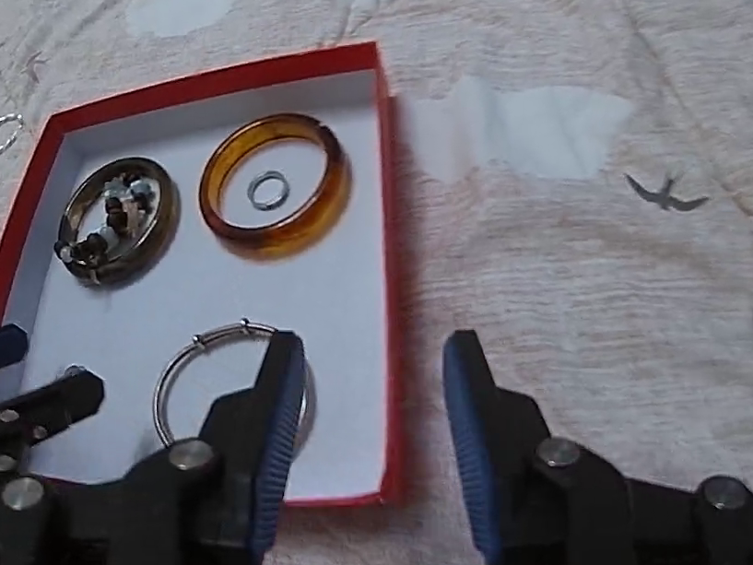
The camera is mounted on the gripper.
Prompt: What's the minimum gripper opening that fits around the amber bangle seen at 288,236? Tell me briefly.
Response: 74 mm or so.

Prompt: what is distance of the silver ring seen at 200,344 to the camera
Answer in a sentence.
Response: The camera is 232 mm from the silver ring seen at 200,344.

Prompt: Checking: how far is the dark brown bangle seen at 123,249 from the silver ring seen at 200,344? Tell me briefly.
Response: ~71 mm

